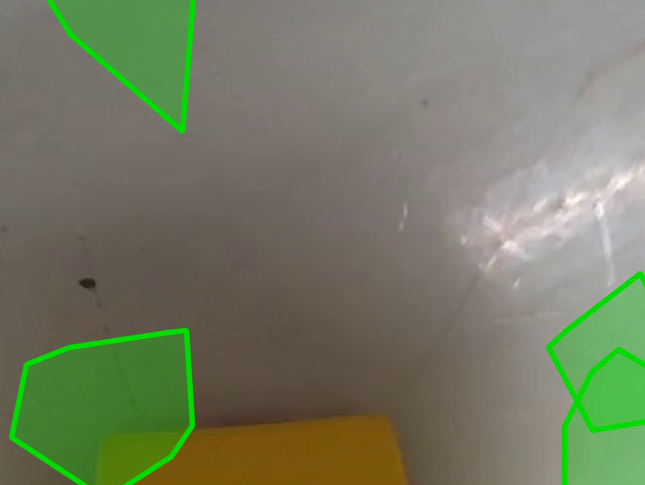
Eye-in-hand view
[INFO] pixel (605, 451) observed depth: 10.1 centimeters
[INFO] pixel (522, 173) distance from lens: 8.8 centimeters
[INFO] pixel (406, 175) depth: 8.6 centimeters
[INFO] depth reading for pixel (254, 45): 7.9 centimeters
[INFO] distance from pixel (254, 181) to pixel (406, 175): 1.6 centimeters
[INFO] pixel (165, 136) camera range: 8.0 centimeters
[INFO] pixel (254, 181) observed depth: 8.3 centimeters
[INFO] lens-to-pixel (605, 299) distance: 9.4 centimeters
